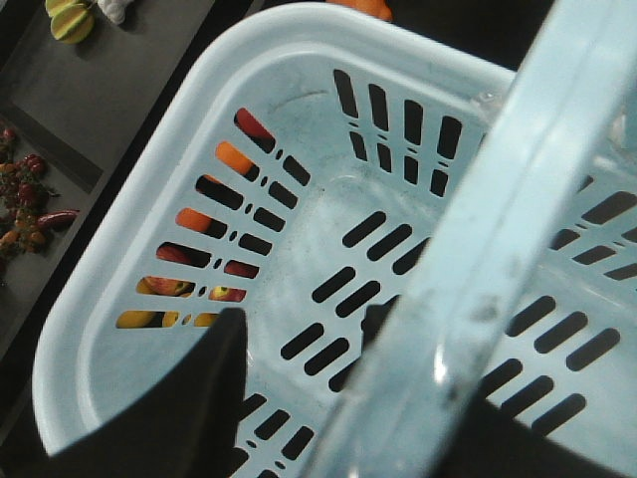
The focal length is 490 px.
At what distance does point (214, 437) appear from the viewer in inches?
2.63

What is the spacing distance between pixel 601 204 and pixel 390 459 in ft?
0.619

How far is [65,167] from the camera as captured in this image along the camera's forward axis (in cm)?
93.7

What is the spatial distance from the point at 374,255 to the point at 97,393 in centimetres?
17.4

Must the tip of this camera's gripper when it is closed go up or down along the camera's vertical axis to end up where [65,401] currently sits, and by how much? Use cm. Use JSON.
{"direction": "down", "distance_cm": 3.9}

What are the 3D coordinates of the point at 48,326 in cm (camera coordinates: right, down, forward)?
(-9.9, 4.1, 19.0)

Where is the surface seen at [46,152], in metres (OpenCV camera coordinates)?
(-0.514, -0.129, 0.977)

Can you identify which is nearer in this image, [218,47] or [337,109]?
[218,47]

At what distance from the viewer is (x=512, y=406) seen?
281 millimetres

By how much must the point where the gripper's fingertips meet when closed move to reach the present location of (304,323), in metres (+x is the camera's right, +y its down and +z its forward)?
(-0.003, 0.046, 0.236)

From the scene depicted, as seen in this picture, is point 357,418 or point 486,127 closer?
point 357,418

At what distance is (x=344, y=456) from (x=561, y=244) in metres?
0.239

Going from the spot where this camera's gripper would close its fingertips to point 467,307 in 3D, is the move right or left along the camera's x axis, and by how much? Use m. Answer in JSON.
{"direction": "right", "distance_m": 0.025}

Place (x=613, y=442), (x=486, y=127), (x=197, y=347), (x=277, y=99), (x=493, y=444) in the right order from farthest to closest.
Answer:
(x=613, y=442), (x=277, y=99), (x=486, y=127), (x=197, y=347), (x=493, y=444)

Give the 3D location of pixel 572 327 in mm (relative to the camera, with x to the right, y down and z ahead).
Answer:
(148, 61, 279)

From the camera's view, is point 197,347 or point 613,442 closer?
point 197,347

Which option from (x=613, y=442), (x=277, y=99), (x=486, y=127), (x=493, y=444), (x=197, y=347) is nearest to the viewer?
(x=493, y=444)

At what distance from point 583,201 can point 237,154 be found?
0.527 feet

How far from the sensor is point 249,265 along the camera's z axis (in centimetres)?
31.7

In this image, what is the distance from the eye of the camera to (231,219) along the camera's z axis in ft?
0.878

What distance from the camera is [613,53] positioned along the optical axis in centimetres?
8.2

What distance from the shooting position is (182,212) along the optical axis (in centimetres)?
24.2

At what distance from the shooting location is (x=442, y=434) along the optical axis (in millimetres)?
69

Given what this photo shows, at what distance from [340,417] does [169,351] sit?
20.5 cm

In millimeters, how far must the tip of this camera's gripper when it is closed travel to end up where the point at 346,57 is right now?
119

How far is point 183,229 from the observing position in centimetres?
23.5
